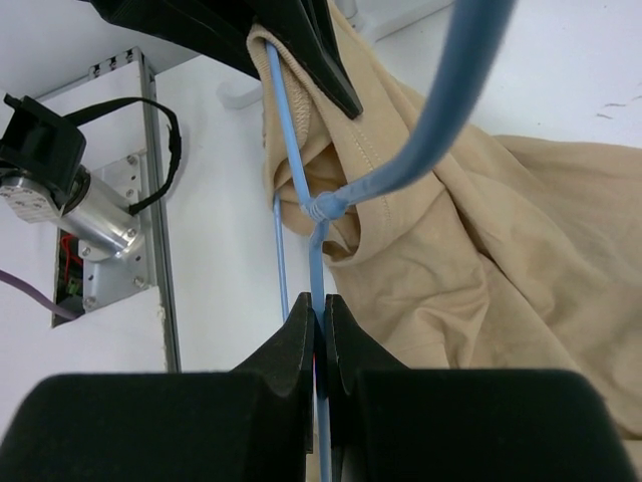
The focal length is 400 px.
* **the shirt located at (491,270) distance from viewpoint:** 31 cm
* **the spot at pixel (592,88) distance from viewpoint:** 40 cm
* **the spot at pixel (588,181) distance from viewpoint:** 35 cm
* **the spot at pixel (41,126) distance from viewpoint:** 34 cm
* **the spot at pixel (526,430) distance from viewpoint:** 3 cm
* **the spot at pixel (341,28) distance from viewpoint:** 21 cm
